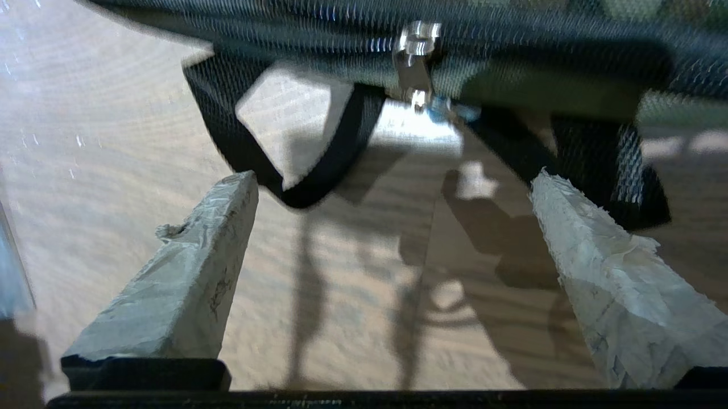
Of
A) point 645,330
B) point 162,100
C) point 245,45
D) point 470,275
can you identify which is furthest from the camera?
point 162,100

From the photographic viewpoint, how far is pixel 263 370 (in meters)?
0.344

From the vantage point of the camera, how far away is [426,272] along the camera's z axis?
10.93 inches

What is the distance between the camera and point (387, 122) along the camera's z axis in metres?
0.257

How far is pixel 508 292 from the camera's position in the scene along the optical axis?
26.6 cm

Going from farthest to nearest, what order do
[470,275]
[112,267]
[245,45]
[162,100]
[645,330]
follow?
1. [112,267]
2. [162,100]
3. [470,275]
4. [245,45]
5. [645,330]

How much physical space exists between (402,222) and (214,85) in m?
0.172

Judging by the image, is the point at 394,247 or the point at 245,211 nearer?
the point at 245,211

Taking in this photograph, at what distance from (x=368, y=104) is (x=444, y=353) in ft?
0.656

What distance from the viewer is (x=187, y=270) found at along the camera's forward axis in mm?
79

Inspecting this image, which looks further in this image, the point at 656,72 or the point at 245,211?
the point at 245,211

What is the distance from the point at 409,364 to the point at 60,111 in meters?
0.383

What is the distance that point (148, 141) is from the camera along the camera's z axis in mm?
313

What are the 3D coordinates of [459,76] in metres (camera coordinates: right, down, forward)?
(0.027, -0.037, 0.104)

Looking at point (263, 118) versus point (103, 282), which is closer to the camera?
point (263, 118)

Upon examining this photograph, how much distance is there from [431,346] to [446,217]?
10.8cm

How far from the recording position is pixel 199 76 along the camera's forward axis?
13.2 centimetres

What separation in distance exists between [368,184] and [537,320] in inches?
6.22

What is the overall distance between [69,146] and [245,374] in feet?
0.888

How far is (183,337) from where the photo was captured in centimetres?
7.0

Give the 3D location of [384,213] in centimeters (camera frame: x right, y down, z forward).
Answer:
(1.4, 0.6, 27.4)

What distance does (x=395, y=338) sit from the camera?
299 millimetres

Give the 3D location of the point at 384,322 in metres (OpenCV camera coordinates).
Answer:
(0.015, 0.094, 0.298)
